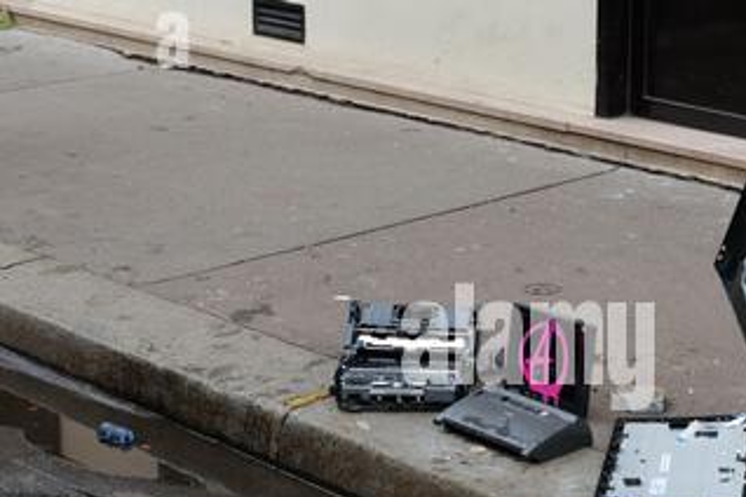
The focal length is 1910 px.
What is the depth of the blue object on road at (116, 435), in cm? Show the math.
Edges: (96, 429), (136, 441)
Physical size ≈ 13.3 cm
Size in pixels = √((136 - 96)² + (441 - 429)²) = 42 px
Depth = focal length × physical size / size in pixels = 1910 × 13.3 / 42 = 604.8 cm
